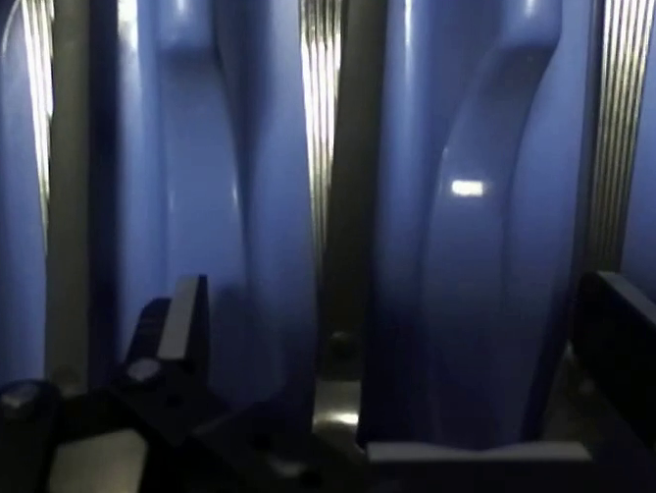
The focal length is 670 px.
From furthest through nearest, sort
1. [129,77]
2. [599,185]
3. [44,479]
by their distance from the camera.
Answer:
[599,185], [129,77], [44,479]

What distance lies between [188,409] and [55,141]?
85 mm

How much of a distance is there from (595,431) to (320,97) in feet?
0.381

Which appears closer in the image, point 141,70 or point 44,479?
point 44,479

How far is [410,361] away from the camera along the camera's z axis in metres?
0.186

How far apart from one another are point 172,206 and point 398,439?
8.9cm

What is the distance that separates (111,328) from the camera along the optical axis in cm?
17.1

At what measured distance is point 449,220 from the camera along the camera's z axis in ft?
0.573

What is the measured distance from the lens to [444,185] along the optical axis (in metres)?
0.170

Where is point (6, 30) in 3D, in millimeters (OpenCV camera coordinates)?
(-79, -53, 156)

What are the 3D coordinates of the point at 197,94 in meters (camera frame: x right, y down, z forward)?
(-0.028, -0.033, 0.141)

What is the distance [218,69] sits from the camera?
0.135 meters

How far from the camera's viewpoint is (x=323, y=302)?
0.173 meters

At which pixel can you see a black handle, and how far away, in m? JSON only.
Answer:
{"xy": [73, 163], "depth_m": 0.157}

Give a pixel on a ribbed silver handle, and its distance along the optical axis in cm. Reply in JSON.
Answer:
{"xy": [633, 16], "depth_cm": 17.3}

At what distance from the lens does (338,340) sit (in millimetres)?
175

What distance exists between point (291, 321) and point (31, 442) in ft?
0.309

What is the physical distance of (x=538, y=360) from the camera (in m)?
0.189

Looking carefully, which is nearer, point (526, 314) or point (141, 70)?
point (141, 70)
